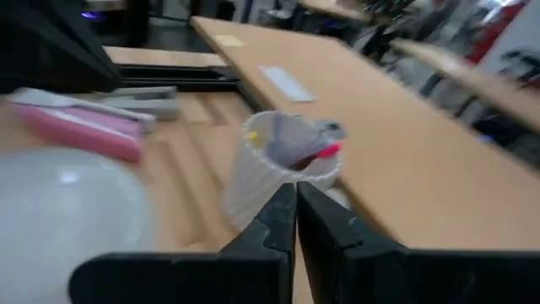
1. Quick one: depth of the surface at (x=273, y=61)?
82.9 centimetres
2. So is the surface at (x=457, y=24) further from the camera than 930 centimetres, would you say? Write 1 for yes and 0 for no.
0
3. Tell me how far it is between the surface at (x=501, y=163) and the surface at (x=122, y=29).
218.6 centimetres
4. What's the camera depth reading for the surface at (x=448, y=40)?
399.7 centimetres
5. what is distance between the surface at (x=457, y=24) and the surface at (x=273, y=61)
433.4 centimetres
